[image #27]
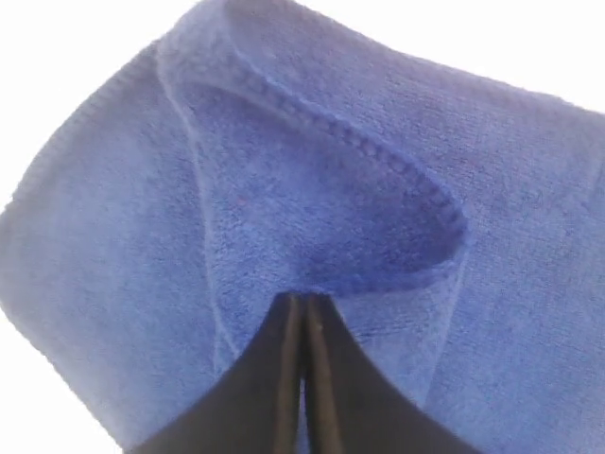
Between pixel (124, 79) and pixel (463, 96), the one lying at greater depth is pixel (124, 79).
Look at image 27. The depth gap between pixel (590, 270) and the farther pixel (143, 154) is 31 millimetres.
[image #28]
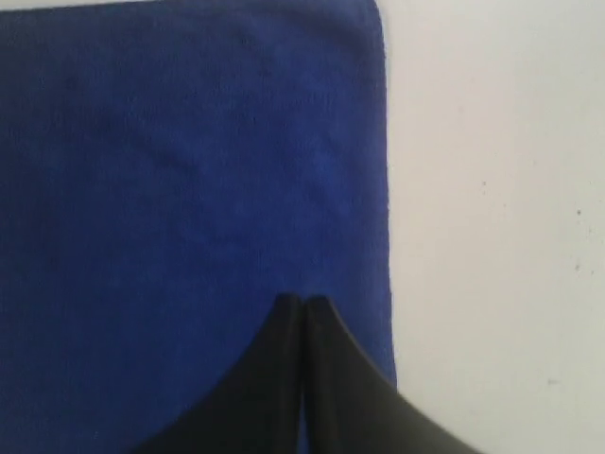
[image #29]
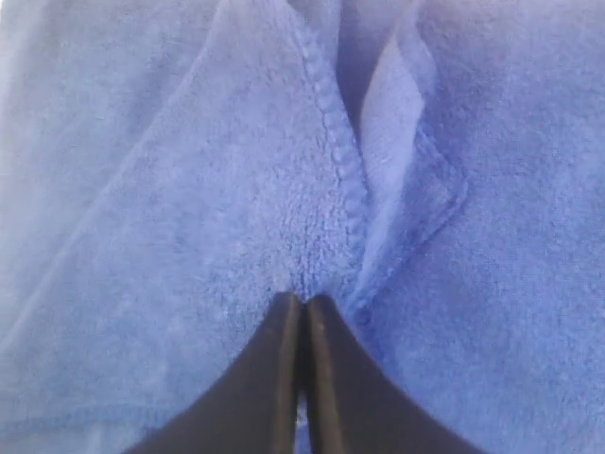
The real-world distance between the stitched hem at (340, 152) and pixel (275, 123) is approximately 25 millimetres.
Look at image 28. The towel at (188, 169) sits 220 millimetres from the camera.
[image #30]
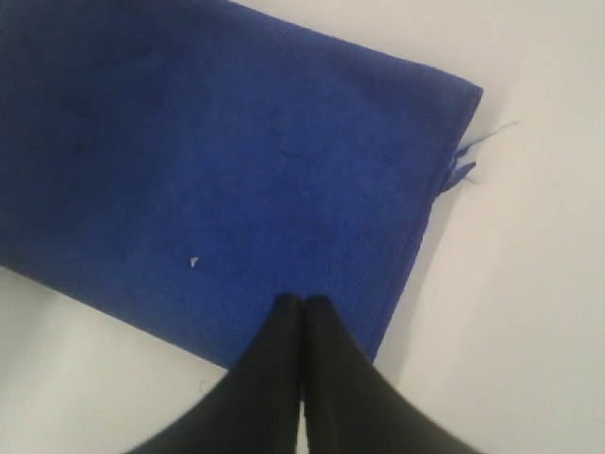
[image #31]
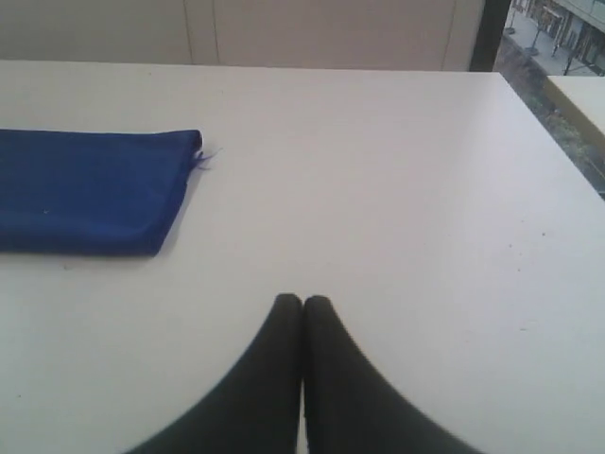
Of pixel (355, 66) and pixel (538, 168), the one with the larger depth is pixel (355, 66).
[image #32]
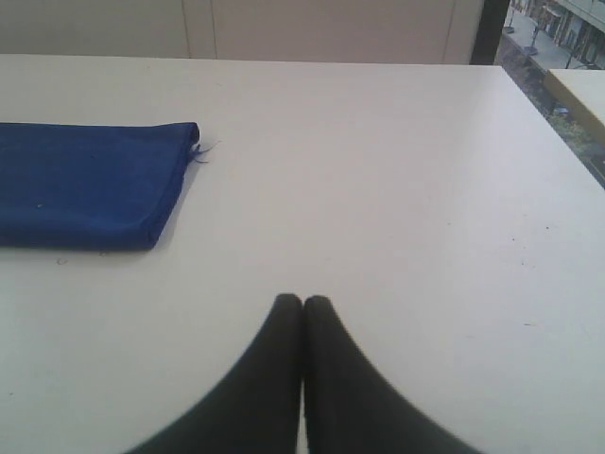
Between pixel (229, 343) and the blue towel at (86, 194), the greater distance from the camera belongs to the blue towel at (86, 194).
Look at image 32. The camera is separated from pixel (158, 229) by 377 millimetres.
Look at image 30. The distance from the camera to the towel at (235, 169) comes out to 236 millimetres.
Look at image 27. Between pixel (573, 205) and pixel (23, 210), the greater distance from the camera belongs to pixel (23, 210).
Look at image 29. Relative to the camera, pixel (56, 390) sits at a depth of 181 millimetres.
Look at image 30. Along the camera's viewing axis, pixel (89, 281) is 238 millimetres out.
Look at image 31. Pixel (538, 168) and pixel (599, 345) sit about 221 millimetres from each other.
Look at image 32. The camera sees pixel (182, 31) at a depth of 796 millimetres.
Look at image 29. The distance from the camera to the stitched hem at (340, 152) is 140 millimetres.
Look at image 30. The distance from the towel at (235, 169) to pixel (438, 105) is 104 millimetres.
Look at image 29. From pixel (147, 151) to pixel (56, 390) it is 99 millimetres.
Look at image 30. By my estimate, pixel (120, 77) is 252 millimetres from the camera.
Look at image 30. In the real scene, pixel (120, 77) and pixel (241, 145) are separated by 78 millimetres, point to point.
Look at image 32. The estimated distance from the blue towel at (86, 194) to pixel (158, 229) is 80 millimetres.
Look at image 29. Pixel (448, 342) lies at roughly 131 millimetres from the camera.
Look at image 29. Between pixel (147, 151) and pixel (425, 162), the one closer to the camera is pixel (425, 162).
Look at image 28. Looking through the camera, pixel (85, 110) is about 216 millimetres away.
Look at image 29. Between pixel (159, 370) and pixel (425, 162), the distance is 114 millimetres.
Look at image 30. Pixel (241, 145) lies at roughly 238 millimetres from the camera.
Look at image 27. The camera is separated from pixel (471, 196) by 143 millimetres.
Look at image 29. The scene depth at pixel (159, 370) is 163 millimetres.
